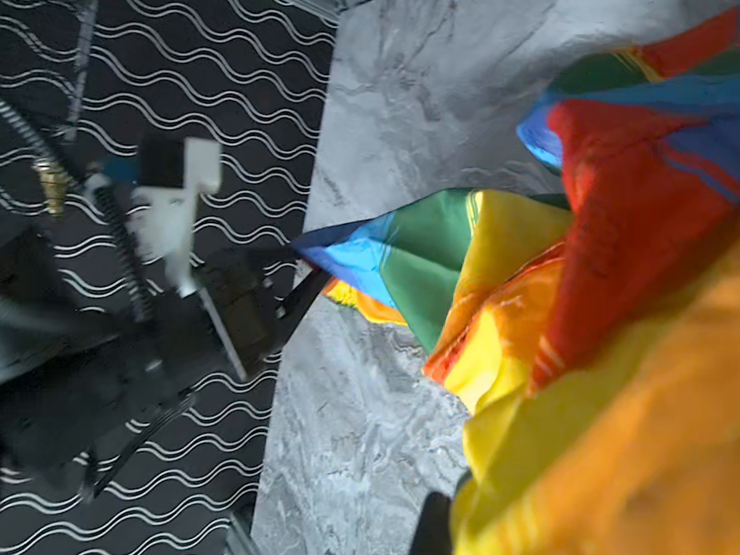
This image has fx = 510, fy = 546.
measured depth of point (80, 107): 0.65 m
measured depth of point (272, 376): 0.83 m
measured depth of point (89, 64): 0.64 m
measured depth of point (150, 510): 0.77 m
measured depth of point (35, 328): 0.27 m
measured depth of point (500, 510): 0.08 m
